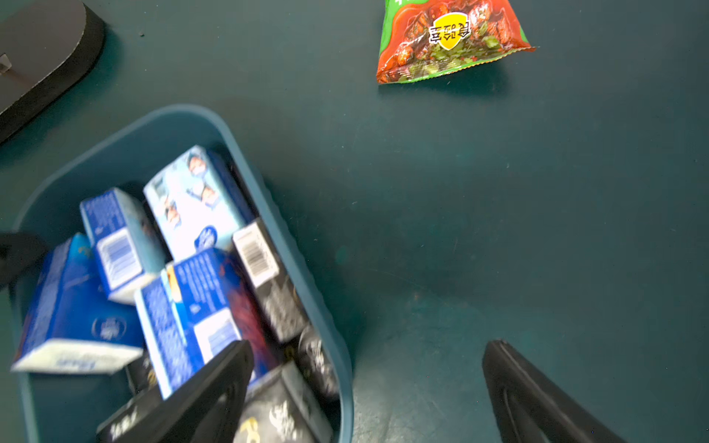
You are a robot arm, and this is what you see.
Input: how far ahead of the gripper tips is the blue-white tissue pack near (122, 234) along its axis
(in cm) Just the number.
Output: 8.7
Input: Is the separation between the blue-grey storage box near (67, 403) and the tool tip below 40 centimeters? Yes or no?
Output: yes
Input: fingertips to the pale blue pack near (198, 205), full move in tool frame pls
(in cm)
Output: left 11.5, up 1.7, forward 9.8
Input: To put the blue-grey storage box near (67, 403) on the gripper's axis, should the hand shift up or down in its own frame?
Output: down
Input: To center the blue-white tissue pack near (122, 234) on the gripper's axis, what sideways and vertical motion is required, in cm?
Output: left 16.6, up 0.1
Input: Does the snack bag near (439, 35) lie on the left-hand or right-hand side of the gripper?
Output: right
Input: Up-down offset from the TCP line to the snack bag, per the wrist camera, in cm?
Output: up 12.2
